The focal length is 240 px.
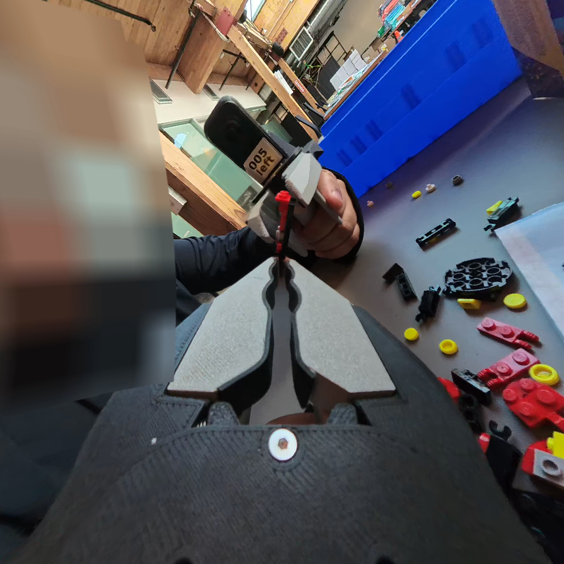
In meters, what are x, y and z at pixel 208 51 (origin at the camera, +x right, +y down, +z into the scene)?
(-1.261, -3.955, 4.056)

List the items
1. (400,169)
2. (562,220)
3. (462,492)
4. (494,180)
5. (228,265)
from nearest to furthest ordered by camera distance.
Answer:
(462,492)
(562,220)
(494,180)
(400,169)
(228,265)

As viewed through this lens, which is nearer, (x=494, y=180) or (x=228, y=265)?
(x=494, y=180)

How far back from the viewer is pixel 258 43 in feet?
16.304

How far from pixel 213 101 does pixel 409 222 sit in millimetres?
5989

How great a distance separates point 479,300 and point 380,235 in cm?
14.0

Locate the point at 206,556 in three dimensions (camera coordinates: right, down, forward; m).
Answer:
(-0.012, 0.043, 0.037)

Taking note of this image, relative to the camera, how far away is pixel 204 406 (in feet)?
0.199

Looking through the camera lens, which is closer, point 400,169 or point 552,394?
point 552,394

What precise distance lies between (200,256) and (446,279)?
1.374 ft

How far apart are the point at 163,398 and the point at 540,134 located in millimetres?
295

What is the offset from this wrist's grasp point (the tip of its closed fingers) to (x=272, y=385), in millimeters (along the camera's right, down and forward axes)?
(-9, 115, 78)

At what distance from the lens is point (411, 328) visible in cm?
15.4

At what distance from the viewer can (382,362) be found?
0.072 meters

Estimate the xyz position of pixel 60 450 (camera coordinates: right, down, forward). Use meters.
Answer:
(-0.233, 0.176, 0.248)

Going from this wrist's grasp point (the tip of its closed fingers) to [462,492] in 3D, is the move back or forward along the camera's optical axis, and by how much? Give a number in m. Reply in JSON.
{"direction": "back", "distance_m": 0.109}

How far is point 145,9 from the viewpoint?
3105mm

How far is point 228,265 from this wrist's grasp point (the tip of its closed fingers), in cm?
35.1

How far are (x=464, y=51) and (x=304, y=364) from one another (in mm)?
360

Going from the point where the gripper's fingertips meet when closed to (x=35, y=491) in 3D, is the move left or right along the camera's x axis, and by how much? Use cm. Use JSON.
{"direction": "left", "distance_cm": 23.0}

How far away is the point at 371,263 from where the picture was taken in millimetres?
240

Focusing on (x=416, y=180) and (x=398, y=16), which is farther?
(x=398, y=16)

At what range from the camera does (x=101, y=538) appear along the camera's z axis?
0.038 metres

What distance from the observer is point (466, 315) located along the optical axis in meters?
0.137

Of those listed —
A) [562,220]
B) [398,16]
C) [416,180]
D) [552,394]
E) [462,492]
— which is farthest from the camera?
[398,16]

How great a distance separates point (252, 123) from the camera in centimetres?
23.5

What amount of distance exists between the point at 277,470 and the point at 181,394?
3.2 cm
